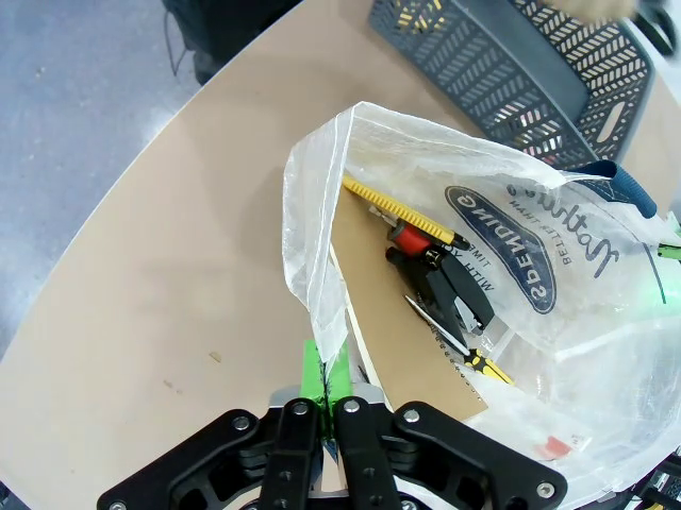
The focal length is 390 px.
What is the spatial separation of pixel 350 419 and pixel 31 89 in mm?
1718

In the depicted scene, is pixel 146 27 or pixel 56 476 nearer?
pixel 56 476

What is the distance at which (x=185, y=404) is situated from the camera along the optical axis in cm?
35.4

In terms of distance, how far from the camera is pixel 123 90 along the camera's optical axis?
3.702 ft

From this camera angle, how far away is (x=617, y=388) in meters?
0.272

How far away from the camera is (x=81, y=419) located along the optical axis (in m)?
0.333

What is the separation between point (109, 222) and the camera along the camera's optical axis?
0.334 m

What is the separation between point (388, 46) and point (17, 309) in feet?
4.973

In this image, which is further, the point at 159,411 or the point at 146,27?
the point at 146,27

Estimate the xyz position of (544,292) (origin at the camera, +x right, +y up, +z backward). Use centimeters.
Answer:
(18.2, -2.9, -31.1)

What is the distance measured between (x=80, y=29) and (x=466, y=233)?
64.99 inches

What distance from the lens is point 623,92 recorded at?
36.1 cm

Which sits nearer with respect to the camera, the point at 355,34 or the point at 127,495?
the point at 127,495

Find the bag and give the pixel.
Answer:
[500,170]

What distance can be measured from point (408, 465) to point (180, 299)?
0.305m

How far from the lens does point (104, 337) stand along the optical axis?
0.337 meters

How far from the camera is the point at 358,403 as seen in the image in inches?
4.18

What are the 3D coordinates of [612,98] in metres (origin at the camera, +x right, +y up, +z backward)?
(0.354, 0.211, -0.382)
